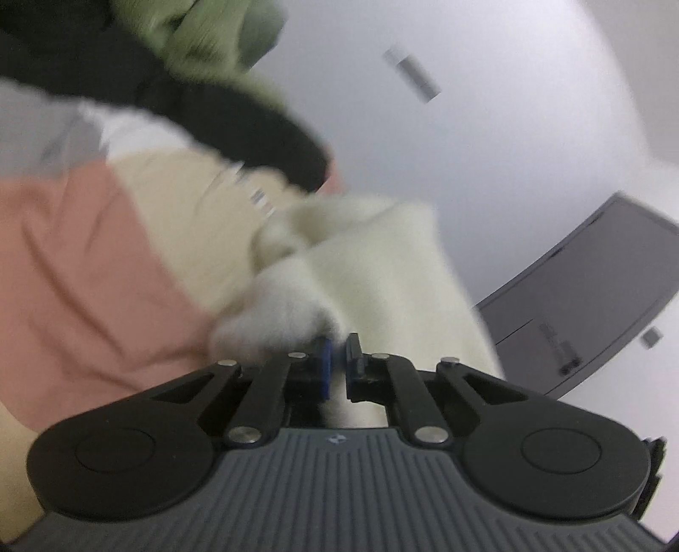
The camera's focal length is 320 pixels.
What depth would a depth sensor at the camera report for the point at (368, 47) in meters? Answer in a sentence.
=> Its depth is about 1.38m.
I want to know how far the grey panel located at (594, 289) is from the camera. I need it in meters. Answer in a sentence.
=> I'd estimate 1.43m.
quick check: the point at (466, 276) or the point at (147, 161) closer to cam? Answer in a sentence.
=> The nearer one is the point at (147, 161).
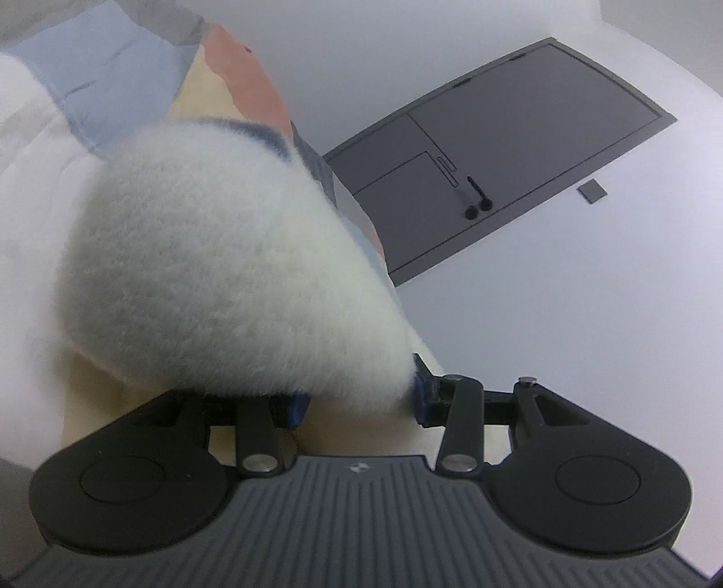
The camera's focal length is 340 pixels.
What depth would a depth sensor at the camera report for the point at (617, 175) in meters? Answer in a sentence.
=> Its depth is about 1.09m.
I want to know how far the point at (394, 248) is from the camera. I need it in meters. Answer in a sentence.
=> I'd estimate 1.45m.
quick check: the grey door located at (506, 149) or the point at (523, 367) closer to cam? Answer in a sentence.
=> The nearer one is the point at (523, 367).
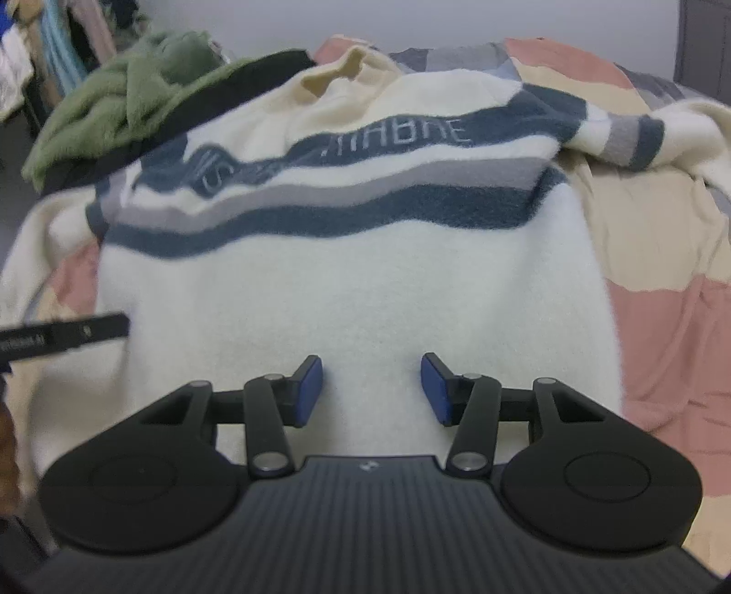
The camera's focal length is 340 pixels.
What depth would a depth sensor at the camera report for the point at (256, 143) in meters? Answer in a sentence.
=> Its depth is about 0.38m.
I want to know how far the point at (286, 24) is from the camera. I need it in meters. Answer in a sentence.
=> I'd estimate 1.42m.
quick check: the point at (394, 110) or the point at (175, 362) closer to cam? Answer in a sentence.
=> The nearer one is the point at (175, 362).
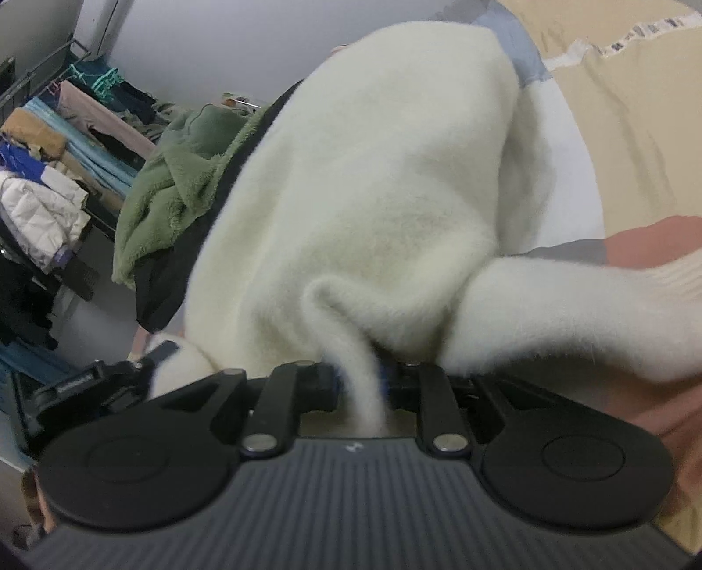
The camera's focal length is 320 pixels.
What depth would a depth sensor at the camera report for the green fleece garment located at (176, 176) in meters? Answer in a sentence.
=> Its depth is about 0.65m.
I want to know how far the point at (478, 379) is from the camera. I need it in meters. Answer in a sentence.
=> I'd estimate 0.09m.
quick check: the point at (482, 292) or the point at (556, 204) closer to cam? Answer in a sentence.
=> The nearer one is the point at (482, 292).
